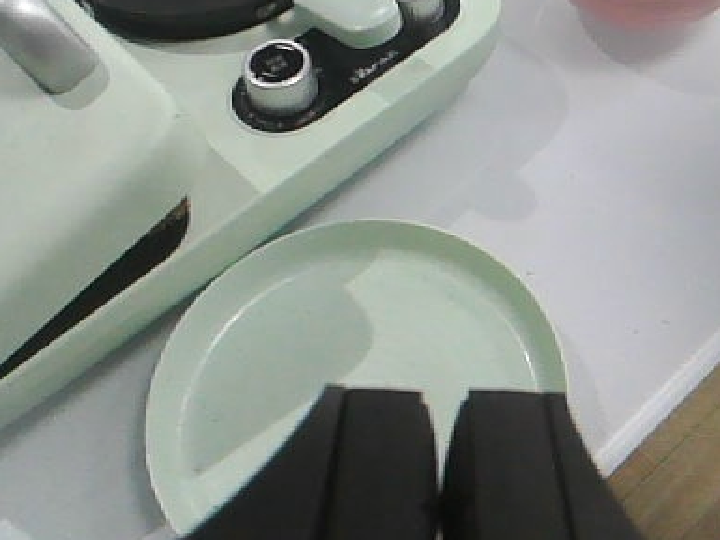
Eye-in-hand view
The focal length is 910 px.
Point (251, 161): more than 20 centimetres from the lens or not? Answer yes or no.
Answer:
yes
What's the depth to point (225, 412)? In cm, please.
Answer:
approximately 42 centimetres
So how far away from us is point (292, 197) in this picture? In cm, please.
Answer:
approximately 43 centimetres
